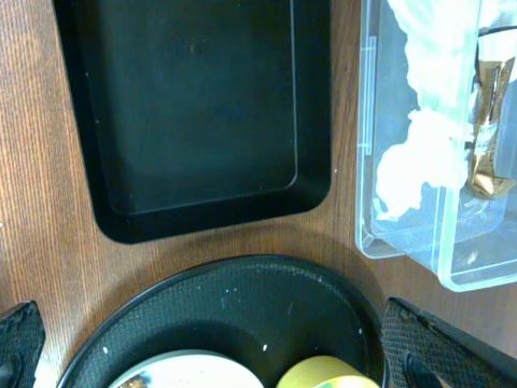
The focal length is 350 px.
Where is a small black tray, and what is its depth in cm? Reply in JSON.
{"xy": [198, 73], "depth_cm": 27.9}
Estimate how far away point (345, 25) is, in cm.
30.4
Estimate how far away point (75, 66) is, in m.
0.25
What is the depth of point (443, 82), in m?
0.32
